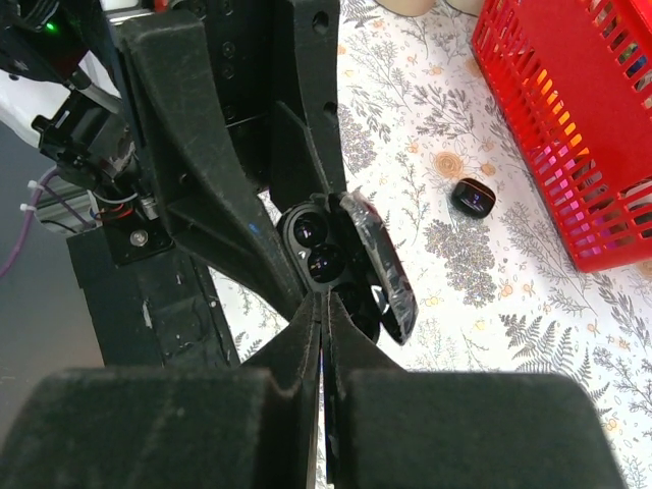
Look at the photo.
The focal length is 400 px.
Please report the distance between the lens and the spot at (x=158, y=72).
From where the picture was taken, the spot at (x=158, y=72) is about 116 mm away.

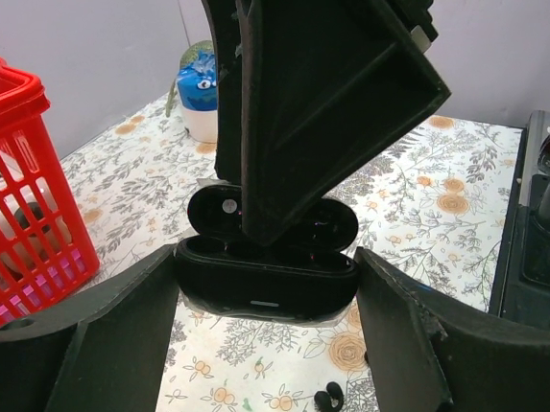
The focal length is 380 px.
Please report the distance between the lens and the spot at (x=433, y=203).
From where the picture was taken, the spot at (x=433, y=203) is about 508 mm away.

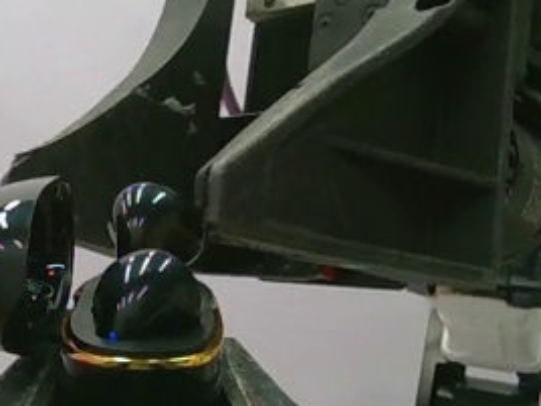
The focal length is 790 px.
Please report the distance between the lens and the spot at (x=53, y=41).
From where the picture was taken, the spot at (x=53, y=41) is about 741 mm away.

